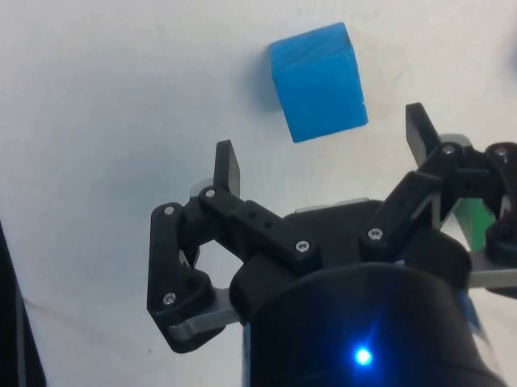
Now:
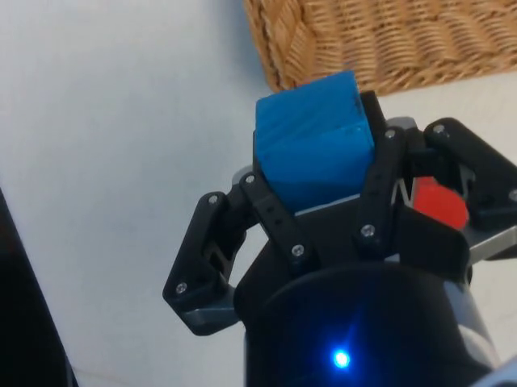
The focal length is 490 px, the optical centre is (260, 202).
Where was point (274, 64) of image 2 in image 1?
out of view
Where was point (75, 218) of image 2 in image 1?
[43, 35]
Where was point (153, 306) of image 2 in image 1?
[145, 197]
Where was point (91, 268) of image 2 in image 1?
[61, 126]
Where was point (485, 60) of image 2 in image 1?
out of view
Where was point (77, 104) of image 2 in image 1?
out of view
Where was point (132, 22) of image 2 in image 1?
out of view
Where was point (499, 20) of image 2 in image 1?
out of view
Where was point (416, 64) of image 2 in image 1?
out of view
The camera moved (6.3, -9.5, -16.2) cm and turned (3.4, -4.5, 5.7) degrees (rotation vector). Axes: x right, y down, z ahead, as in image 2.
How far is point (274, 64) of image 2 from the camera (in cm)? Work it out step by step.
Match in image 1: out of view, so can't triangulate
Depth ≈ 34.5 cm
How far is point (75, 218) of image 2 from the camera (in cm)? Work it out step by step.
Match in image 1: (43, 35)
Lens distortion: small
Corrected for the turn = (43, 35) rotated by (-3.4, 4.5, -5.7) degrees = (77, 91)
Shift in y = 91 - 218 = -127 px
Pixels from centre = 91 - 202 = -111 px
Depth = (focal length × move down - pixels from centre × move ahead) / shift = (490 × (-9.5) - (-111) × (-16.2)) / (-127) = (-4655 - 1798.2) / (-127) = -6453.2 / (-127) = 50.8 cm
